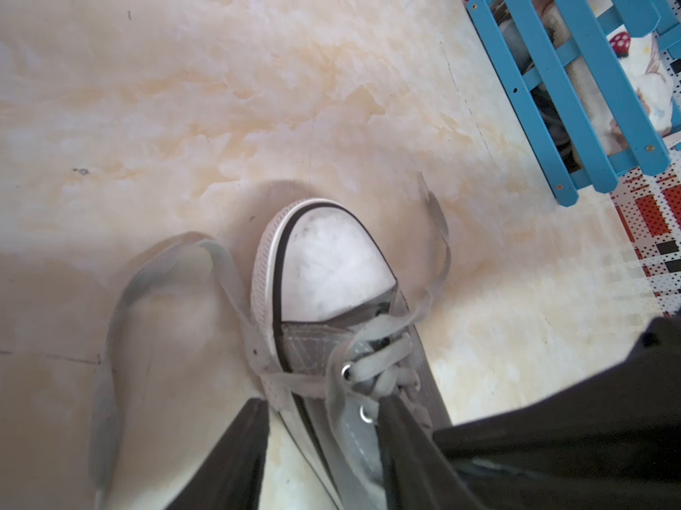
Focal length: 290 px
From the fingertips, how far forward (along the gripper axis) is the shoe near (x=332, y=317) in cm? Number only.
3.5

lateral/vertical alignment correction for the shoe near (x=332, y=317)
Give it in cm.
right: 0.5; up: 1.0

